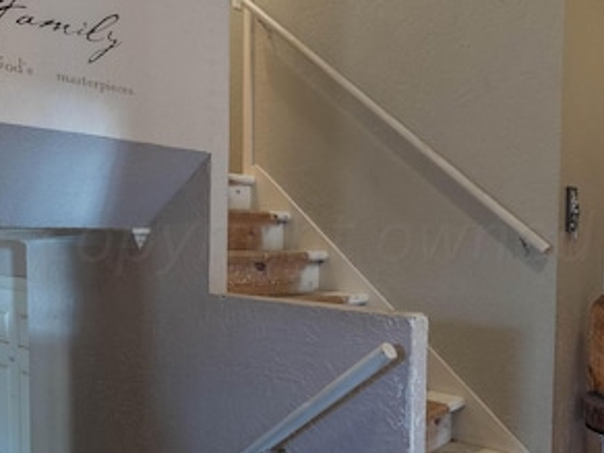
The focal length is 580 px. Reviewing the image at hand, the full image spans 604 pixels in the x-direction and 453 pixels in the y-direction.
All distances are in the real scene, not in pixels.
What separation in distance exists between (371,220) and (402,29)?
789 mm

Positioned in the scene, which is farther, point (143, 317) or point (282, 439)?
point (143, 317)

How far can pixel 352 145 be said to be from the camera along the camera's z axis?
2521 mm

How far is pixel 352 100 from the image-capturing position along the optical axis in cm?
252

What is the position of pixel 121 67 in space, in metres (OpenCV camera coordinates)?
(-0.47, -0.41, 1.53)

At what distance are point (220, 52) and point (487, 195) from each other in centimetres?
105

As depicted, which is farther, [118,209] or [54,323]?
[54,323]

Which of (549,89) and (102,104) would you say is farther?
(549,89)

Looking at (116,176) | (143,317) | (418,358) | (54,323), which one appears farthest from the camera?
(54,323)

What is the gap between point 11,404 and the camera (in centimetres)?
307

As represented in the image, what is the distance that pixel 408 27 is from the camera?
2344mm

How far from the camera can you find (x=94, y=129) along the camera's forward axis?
149 cm

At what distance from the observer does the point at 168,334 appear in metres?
1.90

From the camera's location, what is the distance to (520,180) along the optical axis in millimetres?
2027

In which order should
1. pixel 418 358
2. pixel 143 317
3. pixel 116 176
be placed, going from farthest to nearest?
pixel 143 317, pixel 116 176, pixel 418 358

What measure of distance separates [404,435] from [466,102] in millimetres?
1344

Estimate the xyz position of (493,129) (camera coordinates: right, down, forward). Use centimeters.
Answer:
(70, -35, 210)

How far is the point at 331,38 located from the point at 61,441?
210 cm

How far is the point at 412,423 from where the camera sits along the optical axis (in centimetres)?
129

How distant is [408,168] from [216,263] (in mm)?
963

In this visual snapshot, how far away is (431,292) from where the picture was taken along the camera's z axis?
2277 mm

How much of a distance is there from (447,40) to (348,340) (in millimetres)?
1369

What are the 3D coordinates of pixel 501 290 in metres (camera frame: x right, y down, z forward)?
(0.74, 0.24, 2.09)
